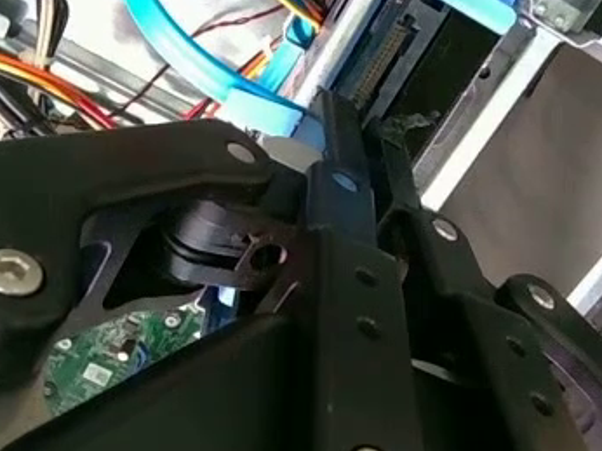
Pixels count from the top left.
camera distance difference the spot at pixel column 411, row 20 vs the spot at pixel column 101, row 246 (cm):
5.9
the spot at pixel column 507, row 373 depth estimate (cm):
8.8
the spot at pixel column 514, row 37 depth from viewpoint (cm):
15.2
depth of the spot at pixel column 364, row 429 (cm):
7.0
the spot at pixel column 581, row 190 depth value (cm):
21.9
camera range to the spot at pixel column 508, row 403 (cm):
8.2
